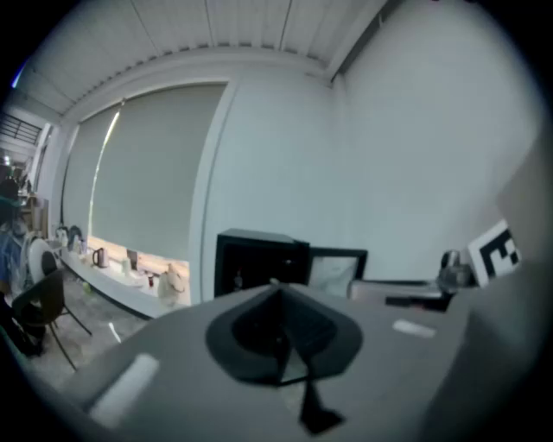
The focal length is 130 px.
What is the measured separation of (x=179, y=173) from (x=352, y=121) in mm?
1432

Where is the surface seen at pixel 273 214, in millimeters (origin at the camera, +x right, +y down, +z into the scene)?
(-21, -36, 871)

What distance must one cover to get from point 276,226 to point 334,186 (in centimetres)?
53.2

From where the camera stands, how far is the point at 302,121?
88.1 centimetres

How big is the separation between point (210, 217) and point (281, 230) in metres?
0.490

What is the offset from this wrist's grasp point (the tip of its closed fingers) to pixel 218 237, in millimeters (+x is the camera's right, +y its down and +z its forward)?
(-237, 17, 374)

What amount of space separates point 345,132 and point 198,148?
1203mm

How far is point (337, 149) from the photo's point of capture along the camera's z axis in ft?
3.002

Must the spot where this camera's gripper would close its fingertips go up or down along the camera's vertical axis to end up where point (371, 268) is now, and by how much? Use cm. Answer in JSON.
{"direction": "down", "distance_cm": 19.9}

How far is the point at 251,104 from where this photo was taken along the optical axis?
83.3 cm

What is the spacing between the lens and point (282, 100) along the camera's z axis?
0.859 metres

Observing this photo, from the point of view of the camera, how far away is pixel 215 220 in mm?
830

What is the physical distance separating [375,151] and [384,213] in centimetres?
36.8

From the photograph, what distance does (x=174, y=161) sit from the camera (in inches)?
35.14

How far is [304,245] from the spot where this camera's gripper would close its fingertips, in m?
0.444

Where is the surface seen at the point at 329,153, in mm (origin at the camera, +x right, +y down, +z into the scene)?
(412, -520, 909)

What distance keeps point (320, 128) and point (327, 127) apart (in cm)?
6.2

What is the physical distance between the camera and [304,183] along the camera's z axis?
890 millimetres

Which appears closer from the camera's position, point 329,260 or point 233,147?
point 329,260

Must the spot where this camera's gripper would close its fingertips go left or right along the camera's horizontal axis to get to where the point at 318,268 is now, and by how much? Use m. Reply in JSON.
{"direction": "right", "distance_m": 0.180}

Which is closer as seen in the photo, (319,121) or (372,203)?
(372,203)

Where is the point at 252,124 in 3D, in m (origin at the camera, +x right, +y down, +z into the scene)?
(-0.178, -0.713, 0.839)

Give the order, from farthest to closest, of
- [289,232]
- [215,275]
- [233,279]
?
[289,232] > [233,279] > [215,275]

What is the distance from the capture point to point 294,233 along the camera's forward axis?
0.890 meters

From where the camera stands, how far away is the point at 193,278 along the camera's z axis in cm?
80.0

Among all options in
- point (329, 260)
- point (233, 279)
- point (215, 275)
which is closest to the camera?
point (215, 275)
